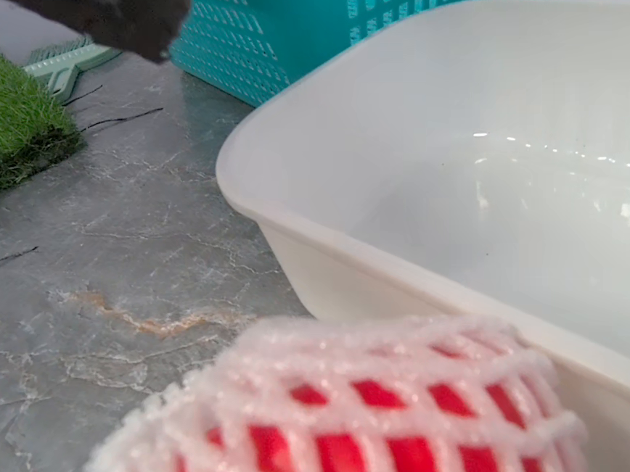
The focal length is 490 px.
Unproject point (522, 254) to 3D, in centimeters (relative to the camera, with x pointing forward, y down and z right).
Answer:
(18.8, 0.7, 8.4)

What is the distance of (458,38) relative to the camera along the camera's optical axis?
9.17 inches

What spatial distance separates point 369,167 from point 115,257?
147mm

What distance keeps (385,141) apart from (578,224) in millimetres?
94

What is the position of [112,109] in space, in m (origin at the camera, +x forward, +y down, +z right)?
(0.462, -0.098, -0.169)

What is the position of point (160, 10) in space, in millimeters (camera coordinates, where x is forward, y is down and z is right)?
(94, -36, -26)

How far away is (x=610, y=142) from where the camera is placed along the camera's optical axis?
0.202 m

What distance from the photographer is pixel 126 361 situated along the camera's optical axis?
0.216 metres

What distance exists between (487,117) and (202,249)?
157 millimetres

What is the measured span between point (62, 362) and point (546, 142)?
0.239 meters

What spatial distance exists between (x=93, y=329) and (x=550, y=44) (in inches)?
9.33

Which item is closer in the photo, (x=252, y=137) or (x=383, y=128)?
(x=252, y=137)

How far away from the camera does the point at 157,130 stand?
0.401 m

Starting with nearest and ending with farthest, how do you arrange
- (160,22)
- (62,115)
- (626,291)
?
1. (160,22)
2. (626,291)
3. (62,115)

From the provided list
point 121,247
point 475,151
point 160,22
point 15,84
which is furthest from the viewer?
point 15,84

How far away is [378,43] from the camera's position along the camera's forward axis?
22.4cm

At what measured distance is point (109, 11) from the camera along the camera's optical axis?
95 millimetres

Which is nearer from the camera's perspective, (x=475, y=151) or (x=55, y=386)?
(x=55, y=386)

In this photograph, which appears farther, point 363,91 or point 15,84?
point 15,84

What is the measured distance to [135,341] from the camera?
224 mm

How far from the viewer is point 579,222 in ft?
0.627

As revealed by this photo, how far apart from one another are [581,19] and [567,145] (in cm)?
4.8

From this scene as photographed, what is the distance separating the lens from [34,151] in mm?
396
